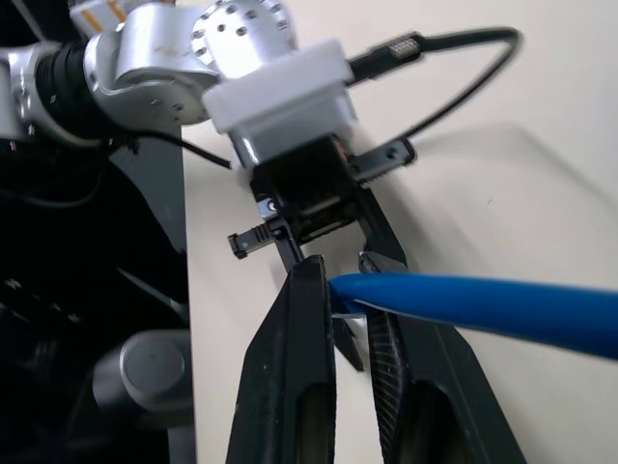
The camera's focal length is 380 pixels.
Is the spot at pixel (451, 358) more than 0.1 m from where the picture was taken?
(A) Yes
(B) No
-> B
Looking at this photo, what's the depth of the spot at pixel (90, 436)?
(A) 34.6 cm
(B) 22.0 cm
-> A
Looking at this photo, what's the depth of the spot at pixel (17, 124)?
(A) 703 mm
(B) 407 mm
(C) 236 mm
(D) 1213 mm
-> C
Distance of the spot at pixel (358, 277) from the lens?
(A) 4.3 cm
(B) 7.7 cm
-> B
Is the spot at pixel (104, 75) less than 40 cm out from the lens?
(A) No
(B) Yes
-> B
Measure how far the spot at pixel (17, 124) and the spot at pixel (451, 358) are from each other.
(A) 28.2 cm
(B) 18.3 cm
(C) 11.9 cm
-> A
